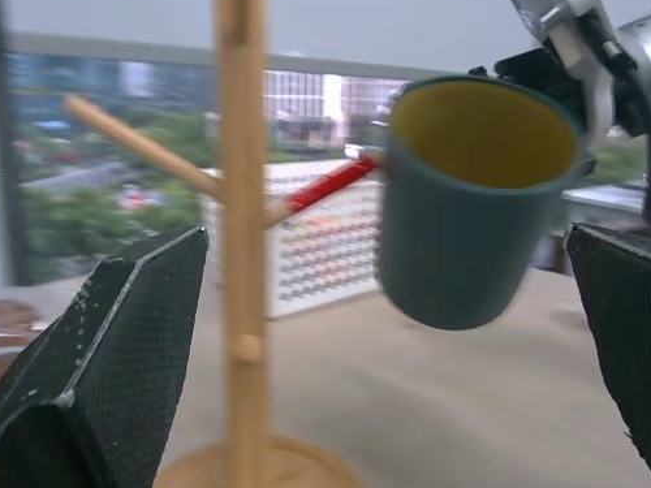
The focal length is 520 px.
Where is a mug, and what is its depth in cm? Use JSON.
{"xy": [475, 234], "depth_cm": 20.7}
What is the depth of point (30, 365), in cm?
6.0
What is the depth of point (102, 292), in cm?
6.9
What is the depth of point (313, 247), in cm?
52.8
